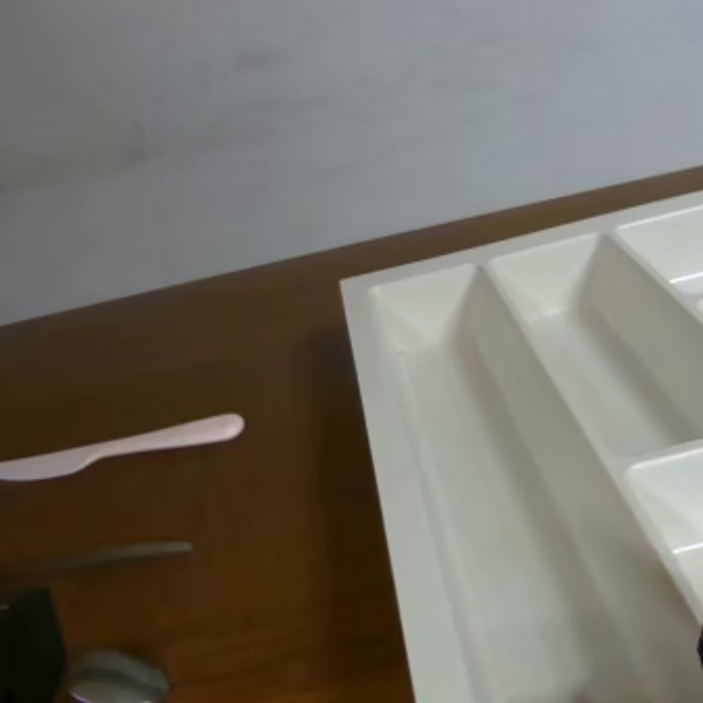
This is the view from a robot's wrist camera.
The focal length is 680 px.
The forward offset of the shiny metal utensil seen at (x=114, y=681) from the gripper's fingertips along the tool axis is 126 mm.
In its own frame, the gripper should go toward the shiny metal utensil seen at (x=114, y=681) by 113 mm to the left and 165 mm down.
